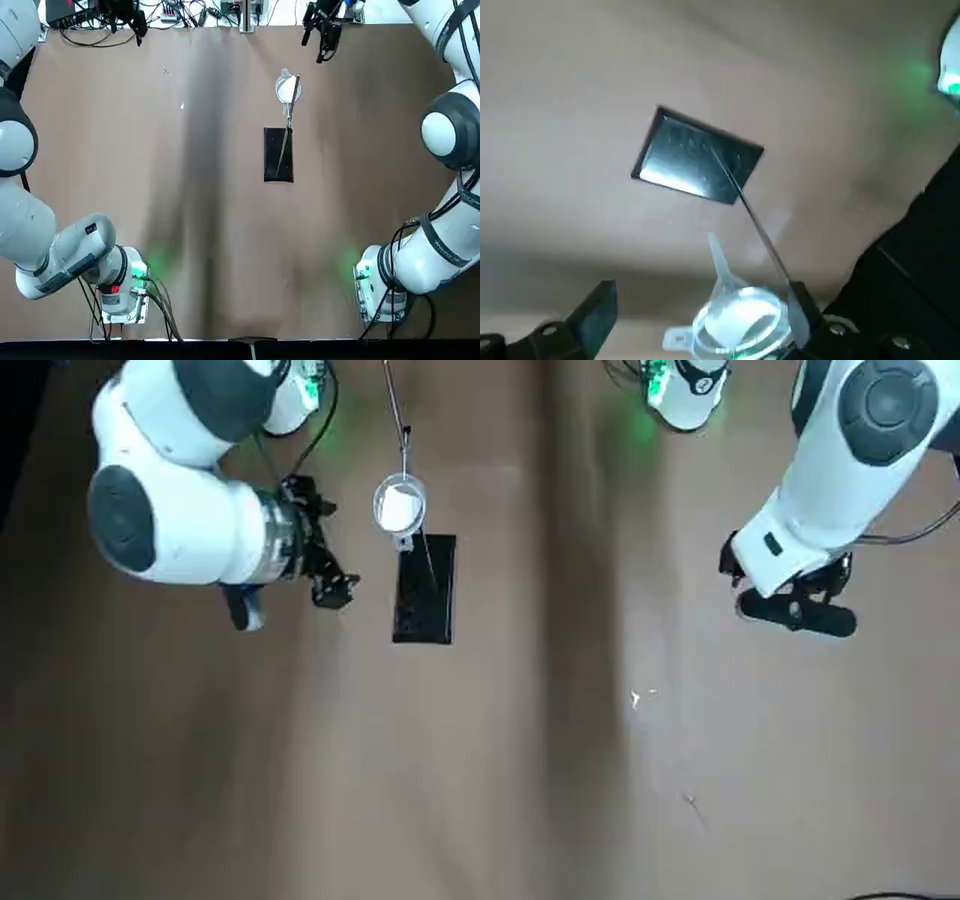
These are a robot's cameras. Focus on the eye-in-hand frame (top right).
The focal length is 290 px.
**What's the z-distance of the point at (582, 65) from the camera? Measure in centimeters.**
40.0 centimeters

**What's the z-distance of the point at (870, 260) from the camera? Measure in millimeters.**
831 millimeters

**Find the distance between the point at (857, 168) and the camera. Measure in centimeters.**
64.0 centimeters

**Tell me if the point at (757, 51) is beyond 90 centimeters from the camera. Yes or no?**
no

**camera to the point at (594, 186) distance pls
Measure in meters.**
0.495 meters

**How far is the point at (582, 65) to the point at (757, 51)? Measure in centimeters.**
25.8 centimeters

